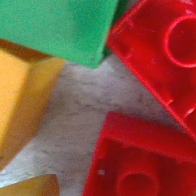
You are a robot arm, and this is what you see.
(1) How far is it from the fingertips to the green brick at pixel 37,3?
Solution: The gap is 7.5 centimeters.
